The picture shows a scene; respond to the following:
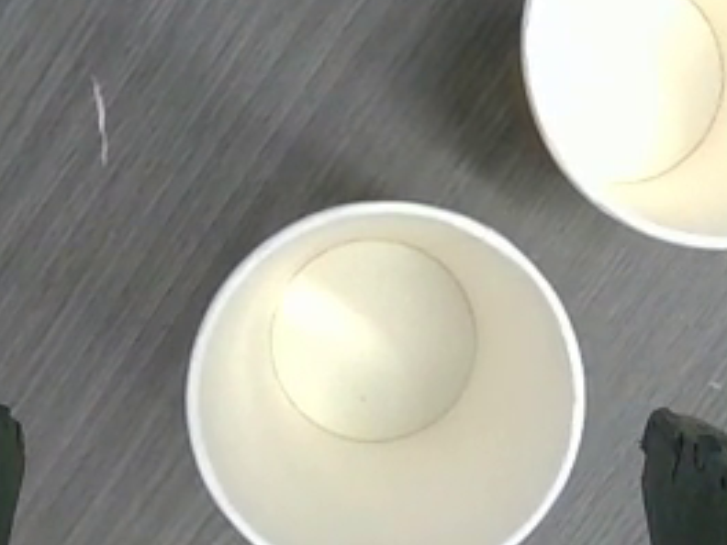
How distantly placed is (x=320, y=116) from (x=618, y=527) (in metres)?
0.16

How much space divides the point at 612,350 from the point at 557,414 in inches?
3.57

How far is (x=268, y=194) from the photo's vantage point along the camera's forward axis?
324 mm

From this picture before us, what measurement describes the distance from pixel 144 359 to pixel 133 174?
0.06 meters

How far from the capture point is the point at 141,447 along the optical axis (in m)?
0.33

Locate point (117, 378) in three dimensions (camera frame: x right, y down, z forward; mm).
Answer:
(-75, 32, 327)

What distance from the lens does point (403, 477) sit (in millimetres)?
296

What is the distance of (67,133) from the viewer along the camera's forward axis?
32.0 cm

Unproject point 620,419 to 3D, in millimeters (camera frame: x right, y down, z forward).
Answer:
(79, 46, 334)

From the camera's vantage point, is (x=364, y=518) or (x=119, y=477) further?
(x=119, y=477)

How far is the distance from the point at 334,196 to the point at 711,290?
4.67 inches

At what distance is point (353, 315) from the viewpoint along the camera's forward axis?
0.32 meters

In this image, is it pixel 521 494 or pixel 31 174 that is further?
pixel 31 174

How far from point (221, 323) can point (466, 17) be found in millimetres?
133

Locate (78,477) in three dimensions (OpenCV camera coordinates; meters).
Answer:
(-0.087, 0.063, 0.329)

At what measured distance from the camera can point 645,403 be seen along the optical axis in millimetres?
333

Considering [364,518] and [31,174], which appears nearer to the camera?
[364,518]

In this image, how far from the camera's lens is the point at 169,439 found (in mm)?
329

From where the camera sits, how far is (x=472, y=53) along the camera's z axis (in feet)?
1.06

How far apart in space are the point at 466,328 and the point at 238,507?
0.11m

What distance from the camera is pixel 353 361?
1.066 ft
